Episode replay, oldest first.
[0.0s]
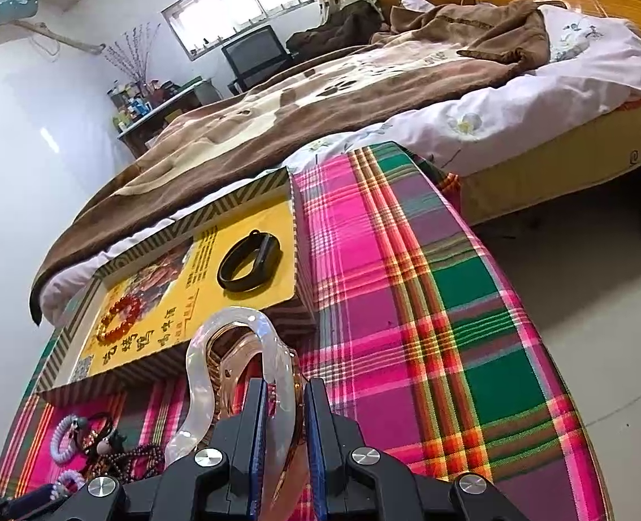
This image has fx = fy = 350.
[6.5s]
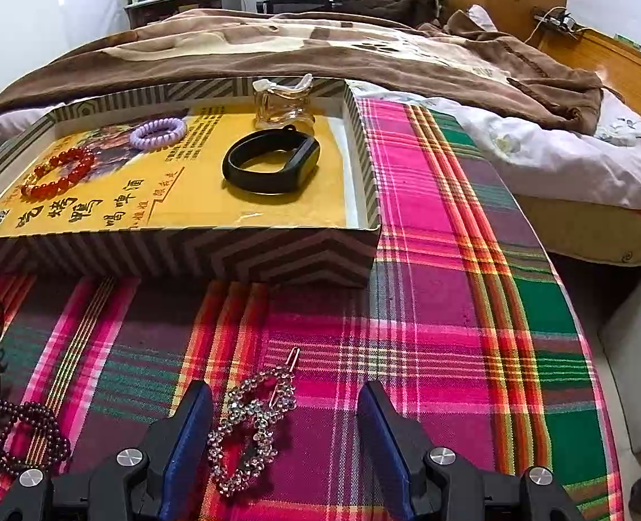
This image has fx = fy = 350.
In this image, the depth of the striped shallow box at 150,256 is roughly 5.7 inches.
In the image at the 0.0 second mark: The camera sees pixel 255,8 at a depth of 88.6 inches.
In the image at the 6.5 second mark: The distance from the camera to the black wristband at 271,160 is 9.3 inches.
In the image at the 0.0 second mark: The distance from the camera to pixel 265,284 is 11.7 inches.
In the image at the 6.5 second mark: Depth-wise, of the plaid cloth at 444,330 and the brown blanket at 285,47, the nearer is the plaid cloth.
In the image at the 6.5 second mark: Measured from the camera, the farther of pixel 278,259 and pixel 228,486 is pixel 278,259.
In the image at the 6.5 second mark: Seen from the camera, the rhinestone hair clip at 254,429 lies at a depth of 4.3 inches.
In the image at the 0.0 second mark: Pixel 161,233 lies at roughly 16.9 inches from the camera.
